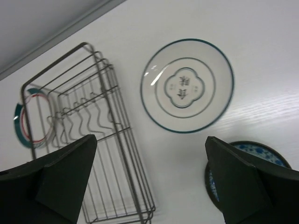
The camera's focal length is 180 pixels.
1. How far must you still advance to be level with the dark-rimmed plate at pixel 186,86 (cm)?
Approx. 22.6 cm
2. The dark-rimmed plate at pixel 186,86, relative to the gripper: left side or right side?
Right
